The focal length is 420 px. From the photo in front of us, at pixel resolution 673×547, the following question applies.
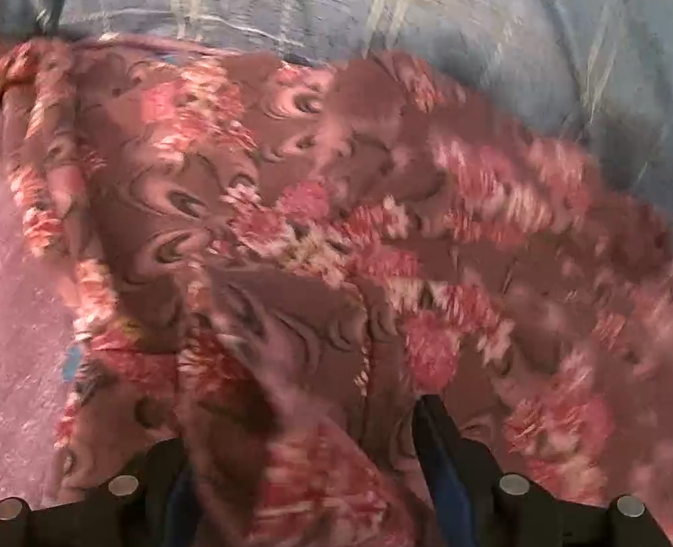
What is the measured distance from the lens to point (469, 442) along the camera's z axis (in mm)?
88

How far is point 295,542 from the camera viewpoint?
0.084m

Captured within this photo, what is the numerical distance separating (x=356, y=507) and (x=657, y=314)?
20.3 centimetres

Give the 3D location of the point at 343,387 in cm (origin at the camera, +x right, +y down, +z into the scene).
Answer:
(0.2, 3.3, 11.5)

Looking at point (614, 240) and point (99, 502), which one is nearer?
point (99, 502)

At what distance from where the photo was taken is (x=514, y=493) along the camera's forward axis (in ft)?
0.224

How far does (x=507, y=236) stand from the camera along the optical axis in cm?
17.4

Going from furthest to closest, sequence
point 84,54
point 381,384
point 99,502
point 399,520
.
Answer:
1. point 84,54
2. point 381,384
3. point 399,520
4. point 99,502

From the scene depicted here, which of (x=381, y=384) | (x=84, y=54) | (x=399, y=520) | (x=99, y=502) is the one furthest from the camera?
(x=84, y=54)

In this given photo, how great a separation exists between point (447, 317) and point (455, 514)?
0.081 metres

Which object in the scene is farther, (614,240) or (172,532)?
(614,240)

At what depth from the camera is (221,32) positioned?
255mm

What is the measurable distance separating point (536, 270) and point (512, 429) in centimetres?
7.6

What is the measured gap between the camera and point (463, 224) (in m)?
0.170

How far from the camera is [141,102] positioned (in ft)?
0.535

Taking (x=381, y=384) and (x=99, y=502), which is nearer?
(x=99, y=502)

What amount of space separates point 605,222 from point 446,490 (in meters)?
0.187

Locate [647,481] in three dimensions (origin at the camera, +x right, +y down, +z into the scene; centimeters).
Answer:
(13.4, 8.5, 12.2)

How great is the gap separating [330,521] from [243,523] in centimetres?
2.1

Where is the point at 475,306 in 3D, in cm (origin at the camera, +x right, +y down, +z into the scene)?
(5.2, 1.2, 14.9)

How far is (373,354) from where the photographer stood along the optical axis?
0.126m

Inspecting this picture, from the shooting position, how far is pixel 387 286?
0.144 meters
